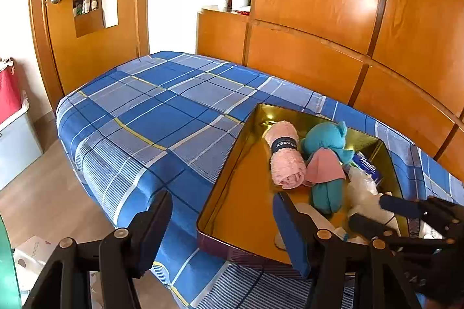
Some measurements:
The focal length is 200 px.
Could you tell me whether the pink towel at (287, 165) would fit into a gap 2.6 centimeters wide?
nope

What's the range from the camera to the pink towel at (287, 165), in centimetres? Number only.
25.6

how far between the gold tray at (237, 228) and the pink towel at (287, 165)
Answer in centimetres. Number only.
10.6

